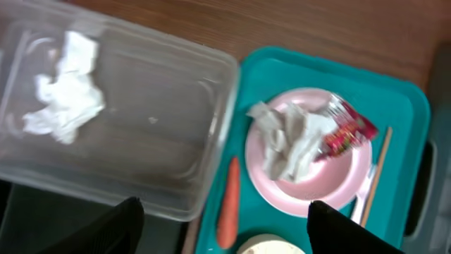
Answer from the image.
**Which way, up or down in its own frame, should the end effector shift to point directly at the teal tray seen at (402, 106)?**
Down

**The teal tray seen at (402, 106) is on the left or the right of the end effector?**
Right

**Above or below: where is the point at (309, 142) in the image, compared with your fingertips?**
Above

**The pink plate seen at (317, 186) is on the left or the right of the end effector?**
Right

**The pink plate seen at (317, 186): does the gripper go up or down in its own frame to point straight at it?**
Down

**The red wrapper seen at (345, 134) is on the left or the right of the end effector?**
Right

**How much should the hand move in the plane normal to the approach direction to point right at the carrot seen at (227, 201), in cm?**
0.2 cm to the right; 16.3 cm down

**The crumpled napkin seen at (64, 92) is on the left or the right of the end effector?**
Left

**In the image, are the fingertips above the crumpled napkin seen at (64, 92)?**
No

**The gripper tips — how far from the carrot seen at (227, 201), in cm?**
23.9 cm

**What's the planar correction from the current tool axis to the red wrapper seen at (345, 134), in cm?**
14.3 cm to the right; 5.4 cm down

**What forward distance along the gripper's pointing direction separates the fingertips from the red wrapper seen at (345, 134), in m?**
0.170 m

